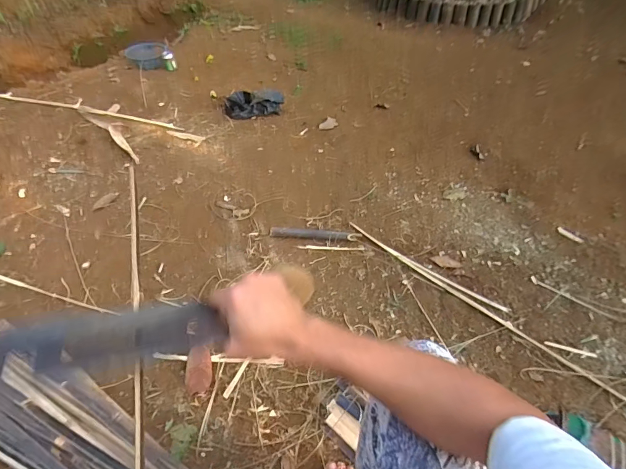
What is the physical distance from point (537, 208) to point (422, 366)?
1.473 metres

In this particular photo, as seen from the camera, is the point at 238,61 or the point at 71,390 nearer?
the point at 71,390

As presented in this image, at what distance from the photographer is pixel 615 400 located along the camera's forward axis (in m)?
0.923

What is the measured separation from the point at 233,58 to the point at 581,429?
8.301ft

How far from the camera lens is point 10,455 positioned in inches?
29.90

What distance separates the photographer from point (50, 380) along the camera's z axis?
0.869 metres

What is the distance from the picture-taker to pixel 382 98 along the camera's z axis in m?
2.156

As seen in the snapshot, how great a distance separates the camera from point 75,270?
1136mm

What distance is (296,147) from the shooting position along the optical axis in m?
1.729

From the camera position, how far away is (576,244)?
4.405 feet

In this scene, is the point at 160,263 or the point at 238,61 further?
the point at 238,61

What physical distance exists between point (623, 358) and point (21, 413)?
59.92 inches

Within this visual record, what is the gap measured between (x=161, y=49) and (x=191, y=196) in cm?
136.9

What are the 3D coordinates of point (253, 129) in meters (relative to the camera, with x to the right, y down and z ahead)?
(-0.297, -0.524, 1.815)

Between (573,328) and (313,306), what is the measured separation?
30.35 inches

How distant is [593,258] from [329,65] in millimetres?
1794

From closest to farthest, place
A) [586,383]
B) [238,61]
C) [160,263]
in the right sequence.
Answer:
[586,383], [160,263], [238,61]

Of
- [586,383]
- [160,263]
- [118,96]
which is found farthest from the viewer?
[118,96]

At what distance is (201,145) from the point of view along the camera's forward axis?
168.1cm

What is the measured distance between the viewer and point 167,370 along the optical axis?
0.929 meters

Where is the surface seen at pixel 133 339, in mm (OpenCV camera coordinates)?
(-477, 280, 974)

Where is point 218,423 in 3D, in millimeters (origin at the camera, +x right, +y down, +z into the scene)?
(-221, 443, 856)

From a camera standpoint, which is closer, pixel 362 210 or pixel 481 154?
pixel 362 210
